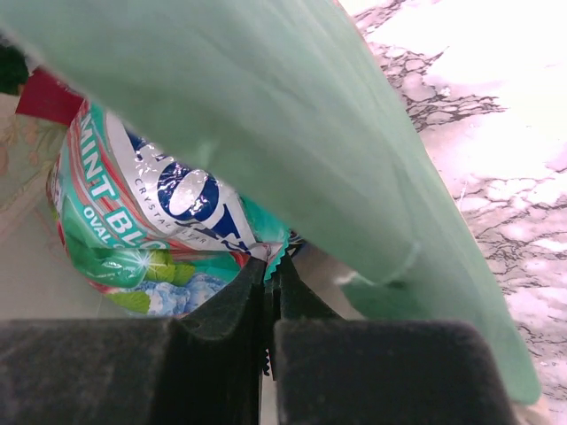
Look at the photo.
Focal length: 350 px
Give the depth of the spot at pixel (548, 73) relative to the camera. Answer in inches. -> 7.7 inches.
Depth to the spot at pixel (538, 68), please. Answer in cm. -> 19.9 centimeters.
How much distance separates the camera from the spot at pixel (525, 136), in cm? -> 19.7 centimeters.
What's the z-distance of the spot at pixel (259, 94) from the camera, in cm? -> 8.1 centimeters.
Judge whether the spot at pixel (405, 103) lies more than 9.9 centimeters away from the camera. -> Yes.
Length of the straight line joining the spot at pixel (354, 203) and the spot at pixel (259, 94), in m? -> 0.036 meters.
